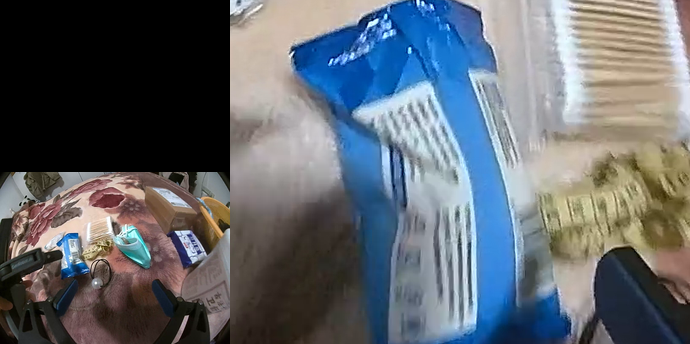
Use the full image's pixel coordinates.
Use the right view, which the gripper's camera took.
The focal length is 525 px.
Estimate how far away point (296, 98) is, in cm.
16.9
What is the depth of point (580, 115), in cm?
18.4
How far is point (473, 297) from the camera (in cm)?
13.6
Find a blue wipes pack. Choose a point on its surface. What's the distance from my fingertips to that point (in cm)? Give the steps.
Where the fingertips would meet: at (383, 239), depth ≈ 13.1 cm
Blue wipes pack: at (445, 181), depth ≈ 13.6 cm
Forward = object depth − fingertip depth = 13.6 − 13.1 = 0.5 cm
Right of the fingertips ≈ 1.6 cm
Down from the fingertips ≈ -1.4 cm
Distance = √(forward² + right² + down²) = √(0.5² + 1.6² + (-1.4)²) = 2.2 cm
